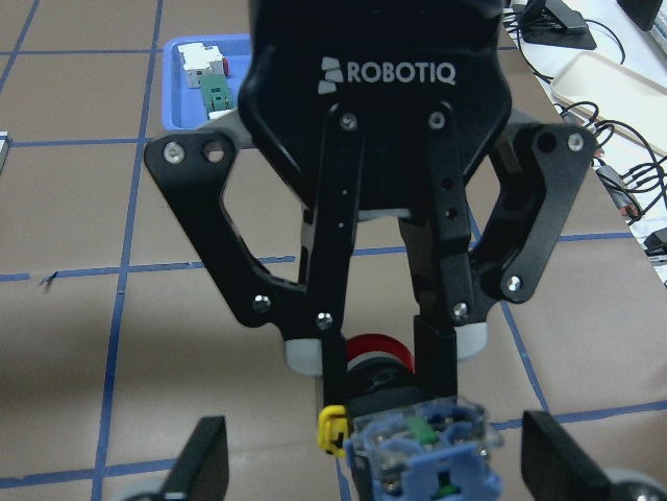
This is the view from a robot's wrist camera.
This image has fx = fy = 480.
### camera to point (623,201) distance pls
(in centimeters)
approx. 82.1 cm

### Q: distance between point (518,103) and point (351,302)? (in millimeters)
approx. 524 mm

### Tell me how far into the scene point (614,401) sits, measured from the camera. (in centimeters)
approx. 56.0 cm

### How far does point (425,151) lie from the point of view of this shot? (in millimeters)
approx. 174 mm

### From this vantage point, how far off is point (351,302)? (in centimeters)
approx. 61.3 cm

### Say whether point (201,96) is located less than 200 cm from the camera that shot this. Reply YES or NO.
YES

